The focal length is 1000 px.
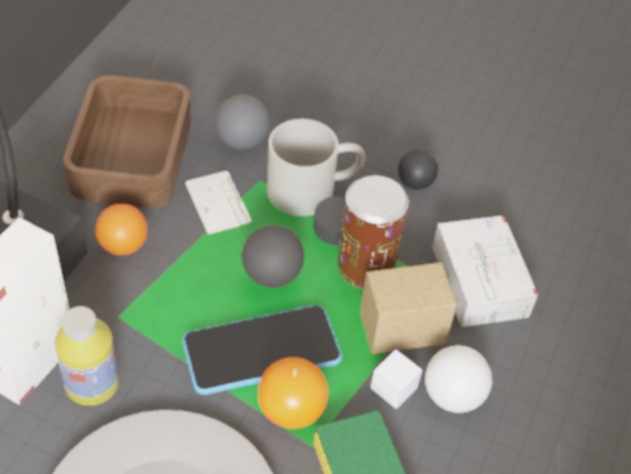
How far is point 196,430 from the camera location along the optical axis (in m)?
0.983

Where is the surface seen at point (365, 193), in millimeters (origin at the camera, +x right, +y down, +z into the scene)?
(52, -46, 1051)

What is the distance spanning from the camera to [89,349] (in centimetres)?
94.6

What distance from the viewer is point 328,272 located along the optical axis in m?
1.135

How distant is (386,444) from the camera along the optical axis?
965mm

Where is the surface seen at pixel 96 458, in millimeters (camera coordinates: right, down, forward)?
(-211, 213, 959)

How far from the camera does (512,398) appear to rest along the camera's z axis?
1.046 meters

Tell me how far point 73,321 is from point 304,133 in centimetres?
38.6

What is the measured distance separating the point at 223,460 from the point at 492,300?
332 mm

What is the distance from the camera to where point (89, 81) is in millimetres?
1309

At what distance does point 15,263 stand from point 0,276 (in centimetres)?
1.8

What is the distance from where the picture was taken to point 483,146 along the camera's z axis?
1280 millimetres

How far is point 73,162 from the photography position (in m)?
1.174
